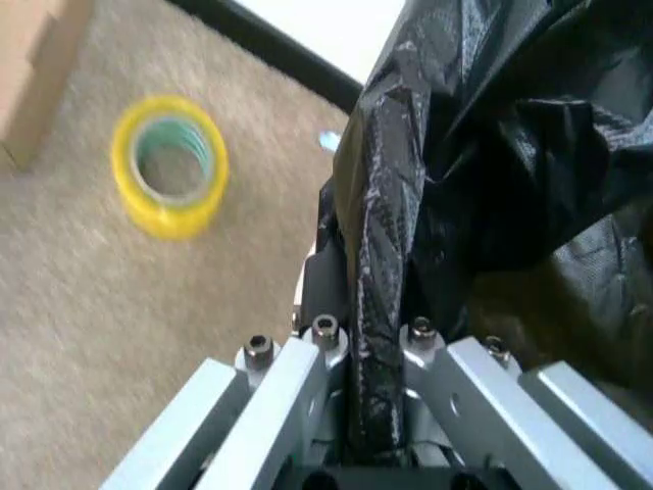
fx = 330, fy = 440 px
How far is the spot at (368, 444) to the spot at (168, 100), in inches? around 16.0 in
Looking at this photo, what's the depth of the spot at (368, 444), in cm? around 8.8 cm
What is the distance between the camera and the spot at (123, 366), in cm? around 34.5 cm
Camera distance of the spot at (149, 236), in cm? around 38.6 cm
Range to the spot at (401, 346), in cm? around 9.2 cm
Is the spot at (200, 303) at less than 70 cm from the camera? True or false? true
